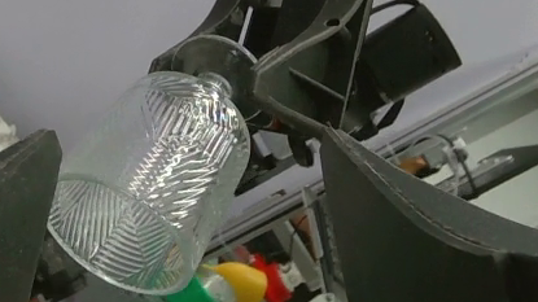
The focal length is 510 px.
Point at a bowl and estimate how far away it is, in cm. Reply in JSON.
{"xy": [151, 187], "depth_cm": 18.2}
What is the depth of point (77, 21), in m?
0.822
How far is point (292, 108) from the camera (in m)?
0.276
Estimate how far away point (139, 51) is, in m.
0.837
